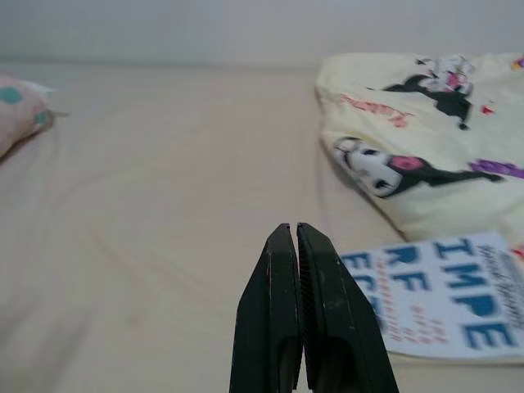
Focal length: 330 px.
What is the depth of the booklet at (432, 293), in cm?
39.8
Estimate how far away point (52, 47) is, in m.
0.972
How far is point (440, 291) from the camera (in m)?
0.382
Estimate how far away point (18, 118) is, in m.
0.634
